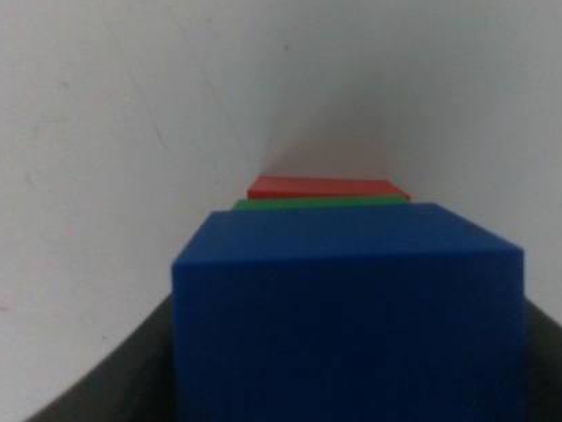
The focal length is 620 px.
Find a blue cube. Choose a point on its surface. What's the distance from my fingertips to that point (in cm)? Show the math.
Where the fingertips would meet: pixel (340, 337), depth: about 11.9 cm
Blue cube: pixel (348, 313), depth: about 9.5 cm
Forward = object depth - fingertip depth = 9.5 - 11.9 = -2.4 cm
Right of the fingertips: about 0.0 cm
Down from the fingertips: about -1.0 cm
Distance = sqrt(forward^2 + right^2 + down^2) = sqrt((-2.4)^2 + 0.0^2 + (-1.0)^2) = 2.6 cm
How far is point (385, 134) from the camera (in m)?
0.235
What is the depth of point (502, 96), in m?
0.236
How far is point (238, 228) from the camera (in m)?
0.132
